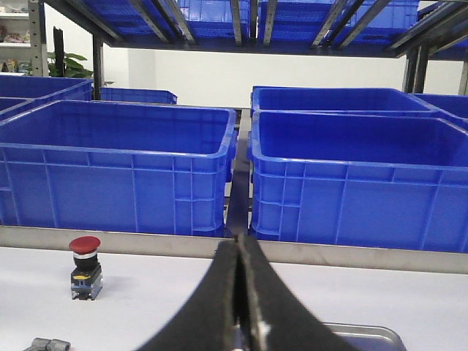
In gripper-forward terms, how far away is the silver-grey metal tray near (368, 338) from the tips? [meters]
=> ~0.228 m
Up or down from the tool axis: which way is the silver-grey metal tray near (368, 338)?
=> down
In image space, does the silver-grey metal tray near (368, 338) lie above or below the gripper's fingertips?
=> below
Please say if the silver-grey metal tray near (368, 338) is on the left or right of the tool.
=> right
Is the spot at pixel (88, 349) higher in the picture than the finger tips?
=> no
